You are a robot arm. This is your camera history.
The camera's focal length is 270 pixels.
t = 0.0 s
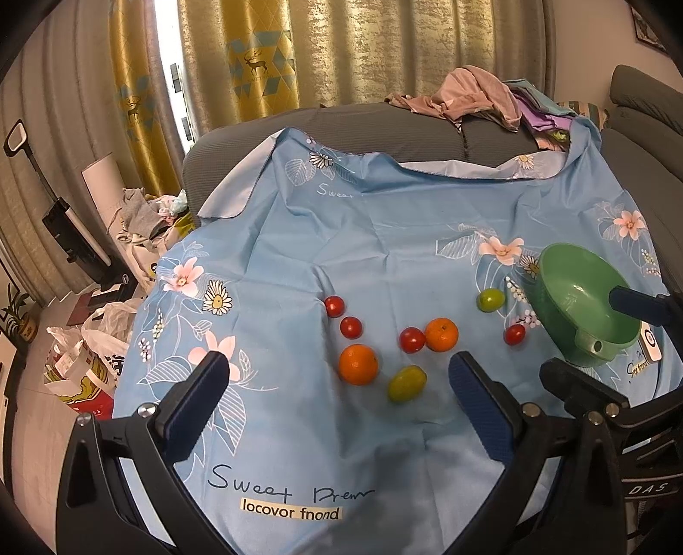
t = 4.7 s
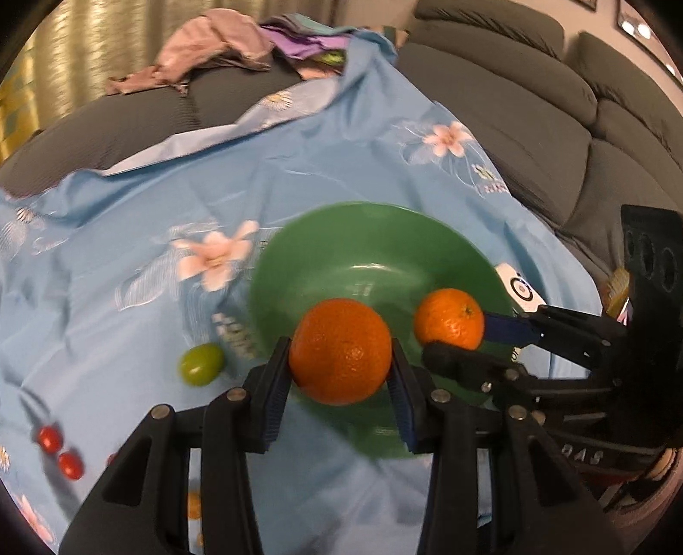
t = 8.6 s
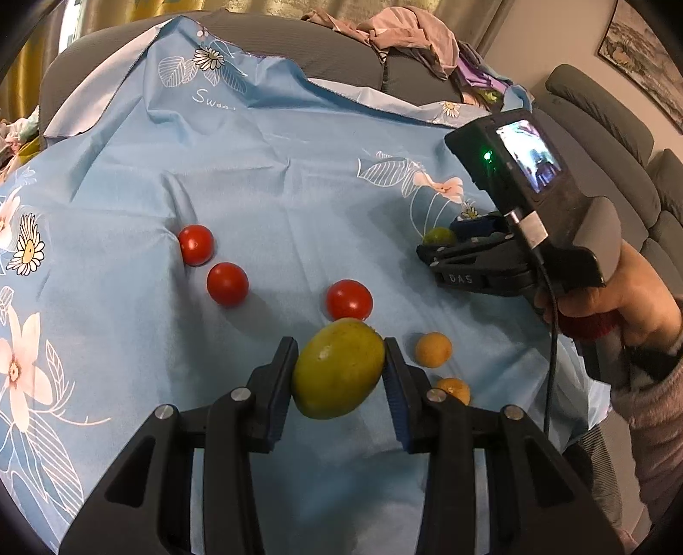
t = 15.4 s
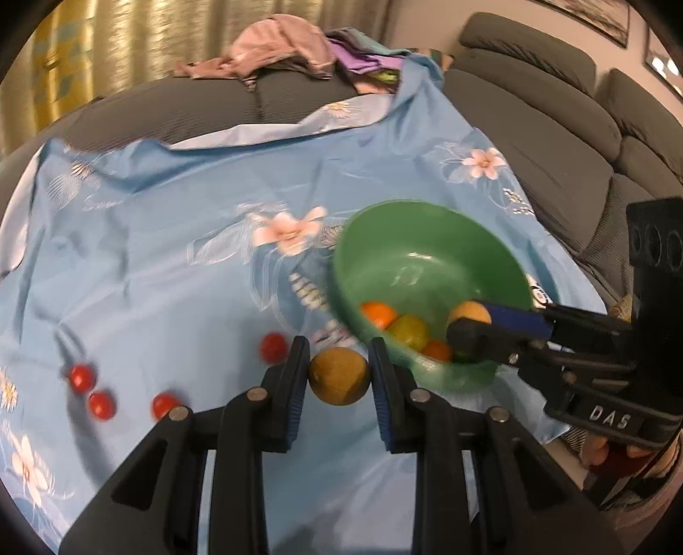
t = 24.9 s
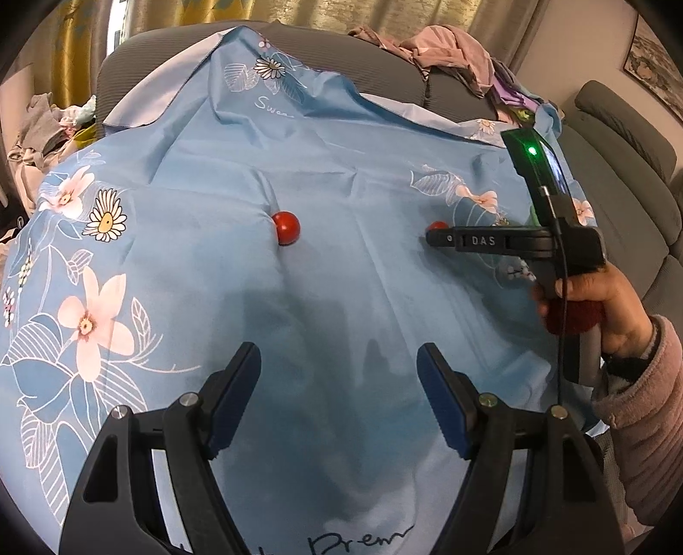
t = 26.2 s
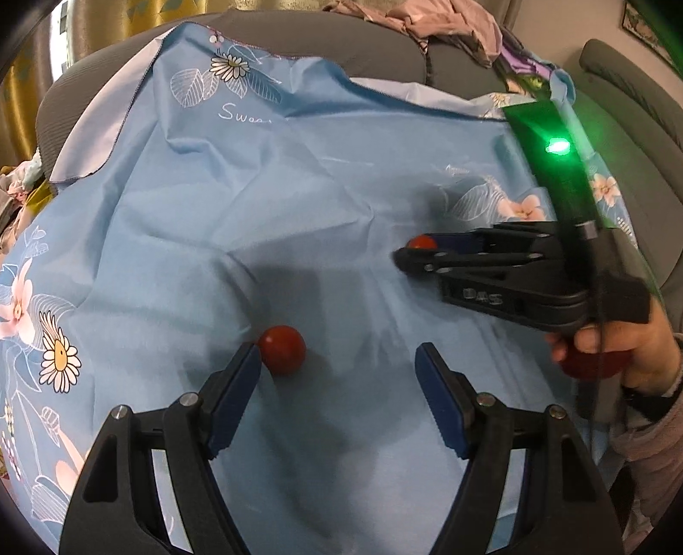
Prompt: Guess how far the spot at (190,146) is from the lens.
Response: About 9.4 in.

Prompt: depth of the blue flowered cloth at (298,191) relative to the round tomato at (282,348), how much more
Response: About 2.5 in.

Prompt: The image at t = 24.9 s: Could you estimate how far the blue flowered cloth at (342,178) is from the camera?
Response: About 10.9 in.

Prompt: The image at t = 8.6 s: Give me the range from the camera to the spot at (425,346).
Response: About 6.6 in.

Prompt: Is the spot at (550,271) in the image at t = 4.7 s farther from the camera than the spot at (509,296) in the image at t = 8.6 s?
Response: Yes.

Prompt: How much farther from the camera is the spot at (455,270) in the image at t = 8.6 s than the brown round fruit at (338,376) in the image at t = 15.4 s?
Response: 2.4 in.

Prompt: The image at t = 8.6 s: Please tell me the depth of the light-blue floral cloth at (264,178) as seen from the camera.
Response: About 8.7 in.

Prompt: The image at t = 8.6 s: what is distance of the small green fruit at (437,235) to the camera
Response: About 9.6 in.

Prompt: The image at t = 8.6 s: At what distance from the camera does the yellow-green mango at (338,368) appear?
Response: About 3.6 in.

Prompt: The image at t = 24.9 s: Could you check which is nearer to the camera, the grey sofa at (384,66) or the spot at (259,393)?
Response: The spot at (259,393).

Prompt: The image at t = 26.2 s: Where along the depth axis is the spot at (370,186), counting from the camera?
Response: About 9.3 in.

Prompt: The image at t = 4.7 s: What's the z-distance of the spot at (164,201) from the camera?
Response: About 13.3 in.

